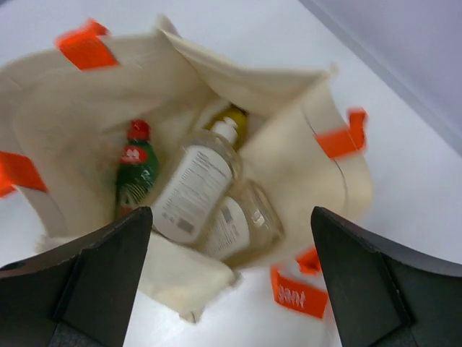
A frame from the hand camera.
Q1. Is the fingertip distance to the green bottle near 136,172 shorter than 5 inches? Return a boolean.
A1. false

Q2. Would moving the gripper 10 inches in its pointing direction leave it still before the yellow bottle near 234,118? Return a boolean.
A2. false

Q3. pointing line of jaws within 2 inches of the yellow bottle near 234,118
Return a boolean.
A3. false

